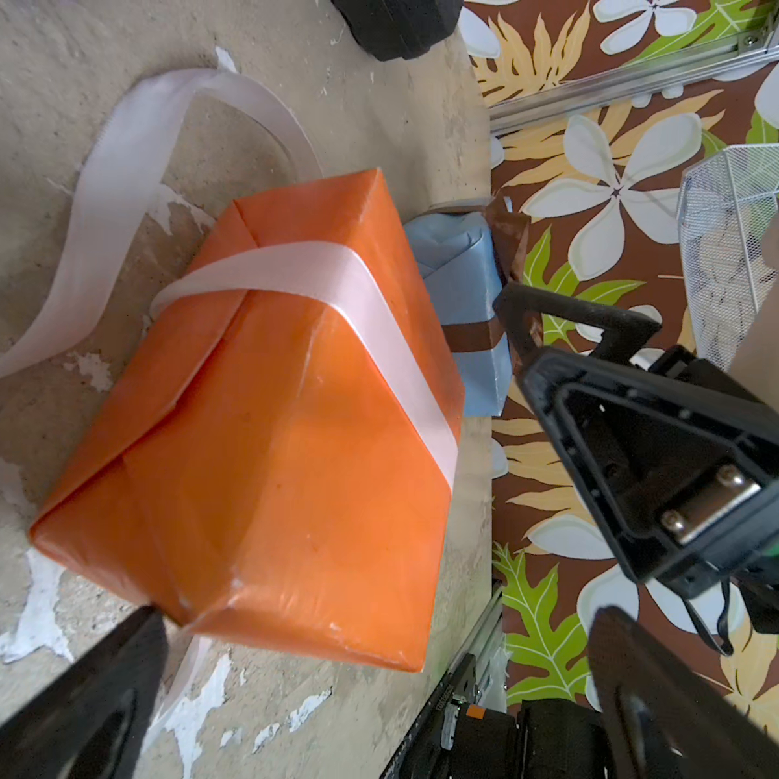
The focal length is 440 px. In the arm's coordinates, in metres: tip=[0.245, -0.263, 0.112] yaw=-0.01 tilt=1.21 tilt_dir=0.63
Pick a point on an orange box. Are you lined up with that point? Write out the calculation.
Orange box: at (247, 501)
Going straight down, the gripper lands at: (302, 616)
Offset right in the picture ≈ -0.015 m
Offset up in the picture ≈ 0.027 m
Picture right, in the arm's axes = (cos(yaw), sin(yaw)) = (cos(-0.01), sin(-0.01)) = (1.000, -0.010)
Picture up, in the arm's axes = (-sin(yaw), cos(yaw)) = (0.010, 1.000)
Move = offset right × picture right + offset up × picture up = -0.015 × (1.000, -0.010) + 0.027 × (0.010, 1.000) = (-0.015, 0.027) m
New position = tip + move = (0.245, -0.263) + (-0.015, 0.027) = (0.230, -0.236) m
Distance to move = √((-0.015)² + 0.027²) = 0.031 m
Lined up (within 0.02 m)? 0.031 ≥ 0.02, so no
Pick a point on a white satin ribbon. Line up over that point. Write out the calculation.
White satin ribbon: at (321, 271)
Going straight down, the gripper lands at: (302, 616)
Offset right in the picture ≈ 0.010 m
Offset up in the picture ≈ 0.084 m
Picture right, in the arm's axes = (cos(yaw), sin(yaw)) = (cos(-0.01), sin(-0.01)) = (1.000, -0.010)
Picture up, in the arm's axes = (-sin(yaw), cos(yaw)) = (0.010, 1.000)
Move = offset right × picture right + offset up × picture up = 0.010 × (1.000, -0.010) + 0.084 × (0.010, 1.000) = (0.011, 0.084) m
New position = tip + move = (0.245, -0.263) + (0.011, 0.084) = (0.256, -0.179) m
Distance to move = √(0.011² + 0.084²) = 0.085 m
Lined up before the move (within 0.02 m)? 0.085 ≥ 0.02, so no
